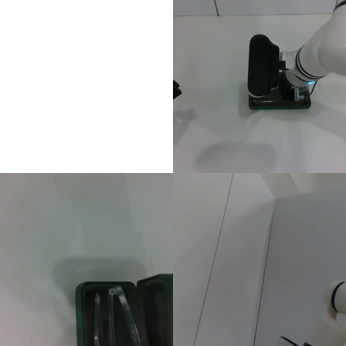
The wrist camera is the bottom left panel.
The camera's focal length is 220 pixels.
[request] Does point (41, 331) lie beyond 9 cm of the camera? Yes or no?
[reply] Yes
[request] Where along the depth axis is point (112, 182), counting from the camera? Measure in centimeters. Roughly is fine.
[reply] 25 cm
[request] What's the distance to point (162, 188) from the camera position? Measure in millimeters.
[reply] 284 mm
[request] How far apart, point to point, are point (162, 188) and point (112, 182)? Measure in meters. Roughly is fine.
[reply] 0.08 m
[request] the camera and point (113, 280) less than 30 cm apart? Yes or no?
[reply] Yes
